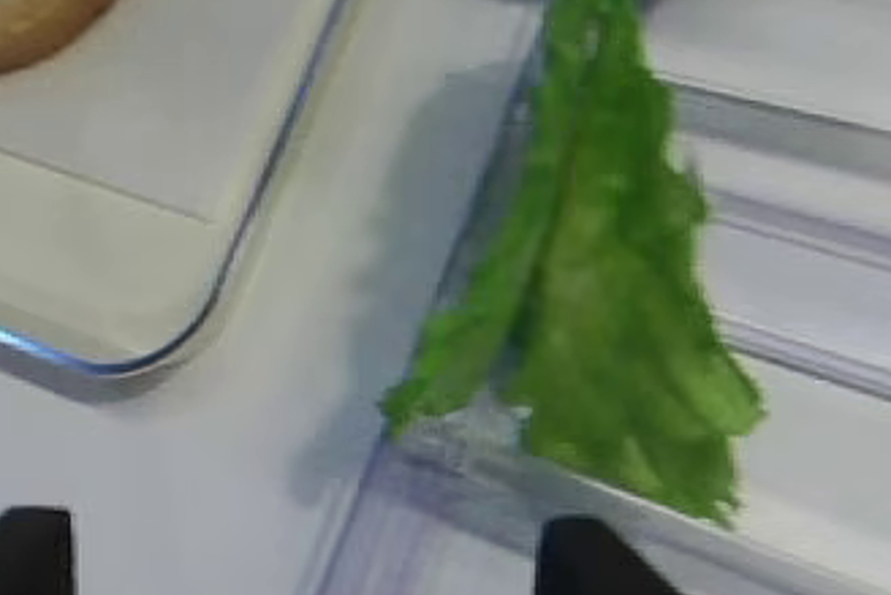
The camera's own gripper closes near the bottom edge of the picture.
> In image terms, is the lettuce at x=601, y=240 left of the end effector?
No
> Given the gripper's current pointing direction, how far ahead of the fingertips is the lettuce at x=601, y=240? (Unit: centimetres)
11.6 cm
